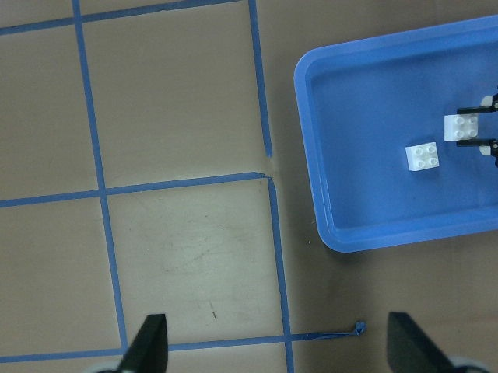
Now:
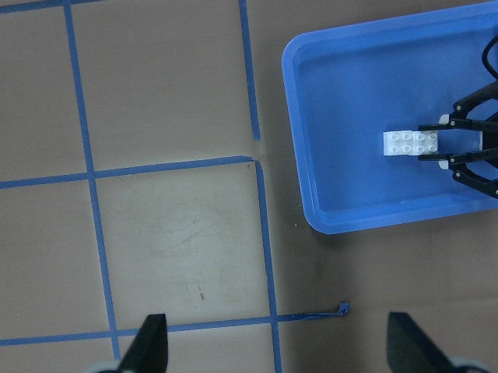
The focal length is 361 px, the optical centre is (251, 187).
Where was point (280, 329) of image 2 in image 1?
[294, 348]
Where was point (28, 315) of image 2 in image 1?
[41, 332]
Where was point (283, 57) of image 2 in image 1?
[296, 72]
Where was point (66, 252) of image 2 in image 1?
[78, 270]
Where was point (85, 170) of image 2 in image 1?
[96, 187]
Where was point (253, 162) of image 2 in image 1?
[265, 179]
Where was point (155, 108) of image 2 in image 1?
[166, 124]
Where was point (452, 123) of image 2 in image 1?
moved
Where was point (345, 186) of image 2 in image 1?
[360, 202]
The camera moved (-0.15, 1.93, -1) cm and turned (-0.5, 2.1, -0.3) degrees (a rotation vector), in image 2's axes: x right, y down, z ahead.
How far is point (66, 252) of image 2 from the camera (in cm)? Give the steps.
In image 1: (78, 270)
Lens distortion: small
With the camera's turn undone = (78, 270) rotated by (0.5, -2.1, 0.3) degrees = (61, 267)
Disparity in y = 267 - 252 = 15 px
Pixels from centre = 267 - 187 = 80 px
Depth = (focal length * move down - pixels from centre * move ahead) / disparity = (361 * 1.93 - 80 * (-1)) / 15 = (696.73 - (-80)) / 15 = 776.73 / 15 = 51.8 cm
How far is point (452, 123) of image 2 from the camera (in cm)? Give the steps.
In image 1: it moved, so can't triangulate
Depth ~ 44.6 cm
